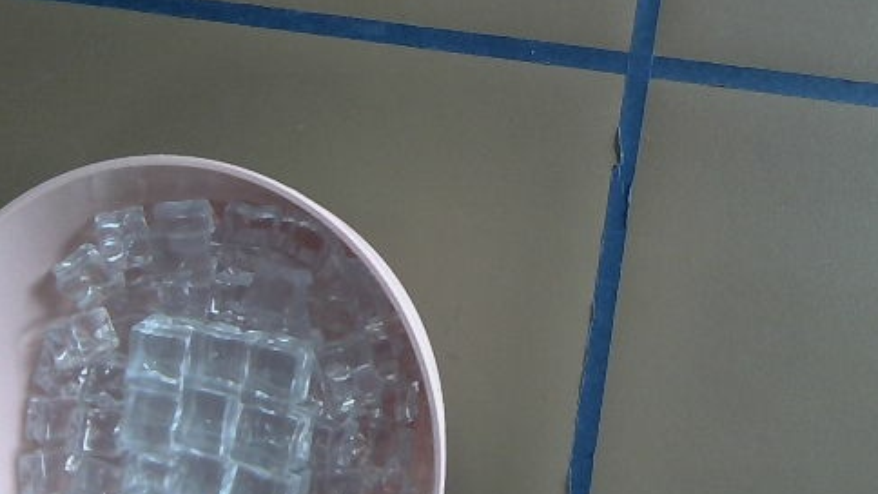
If this photo were printed on thin paper and viewed from the printed side, on which side would the ice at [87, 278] be: left or right? Return JSON. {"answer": "left"}
If I poke the ice on its left side, will it slide toward the centre of the photo? Return JSON. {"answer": "yes"}
